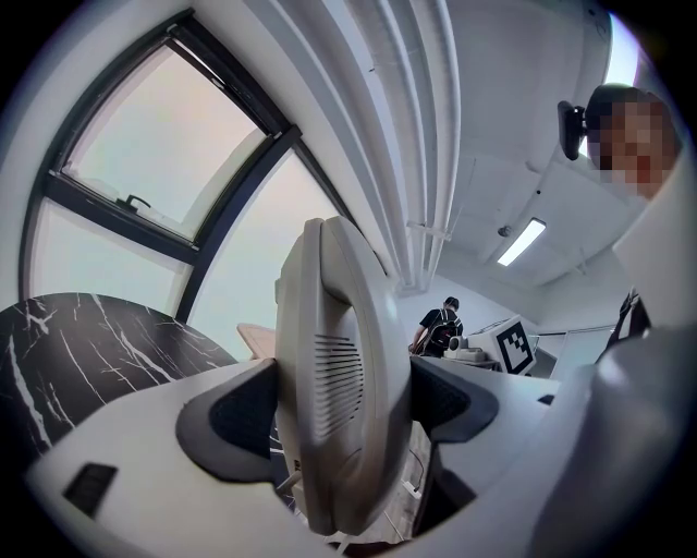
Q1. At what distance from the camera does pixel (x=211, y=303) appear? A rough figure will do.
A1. Roughly 86 cm from the viewpoint.

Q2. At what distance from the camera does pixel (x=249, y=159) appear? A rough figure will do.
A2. Roughly 67 cm from the viewpoint.

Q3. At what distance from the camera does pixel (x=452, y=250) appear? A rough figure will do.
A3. Roughly 344 cm from the viewpoint.

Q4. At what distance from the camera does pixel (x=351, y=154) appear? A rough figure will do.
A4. Roughly 81 cm from the viewpoint.

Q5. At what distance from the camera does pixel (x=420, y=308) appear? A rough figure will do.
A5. Roughly 330 cm from the viewpoint.

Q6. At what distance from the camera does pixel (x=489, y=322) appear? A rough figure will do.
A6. Roughly 269 cm from the viewpoint.

